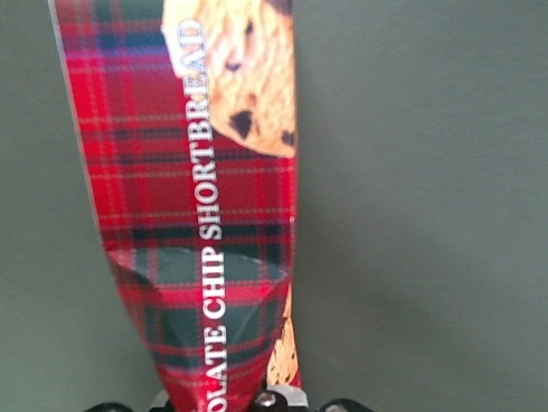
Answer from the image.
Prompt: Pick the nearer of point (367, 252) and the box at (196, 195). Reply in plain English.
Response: Of point (367, 252) and the box at (196, 195), the shallower in depth is the box at (196, 195).

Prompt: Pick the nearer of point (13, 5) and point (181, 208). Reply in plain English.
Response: Of point (13, 5) and point (181, 208), the shallower in depth is point (181, 208).

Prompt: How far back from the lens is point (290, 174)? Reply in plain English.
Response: Seen from the camera, point (290, 174) lies at a depth of 8.6 centimeters.

